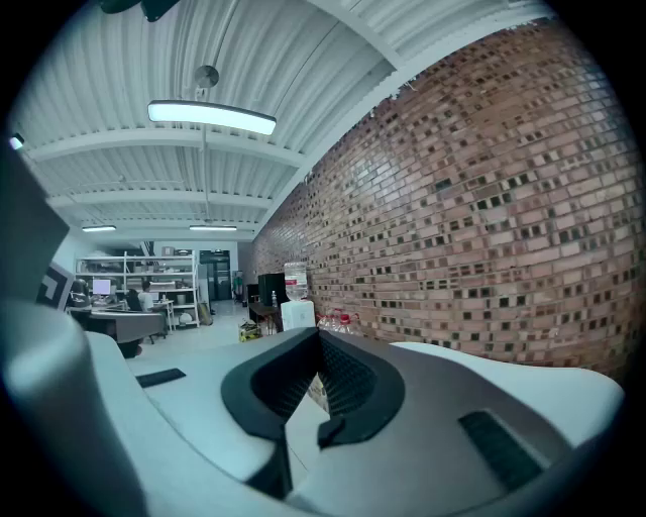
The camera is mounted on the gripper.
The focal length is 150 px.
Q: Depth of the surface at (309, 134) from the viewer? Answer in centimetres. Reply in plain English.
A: The depth of the surface at (309, 134) is 173 cm.
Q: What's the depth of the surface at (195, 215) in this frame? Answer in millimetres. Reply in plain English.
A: From the viewpoint of this photo, the surface at (195, 215) is 3380 mm away.
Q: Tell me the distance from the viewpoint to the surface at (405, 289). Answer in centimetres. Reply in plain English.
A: Relative to the camera, the surface at (405, 289) sits at a depth of 92 cm.
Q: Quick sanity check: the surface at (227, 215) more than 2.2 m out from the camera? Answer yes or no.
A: Yes
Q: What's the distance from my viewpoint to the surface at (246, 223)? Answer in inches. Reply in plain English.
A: Along the camera's viewing axis, the surface at (246, 223) is 176 in out.
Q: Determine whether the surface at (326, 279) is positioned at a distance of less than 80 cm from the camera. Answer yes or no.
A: No
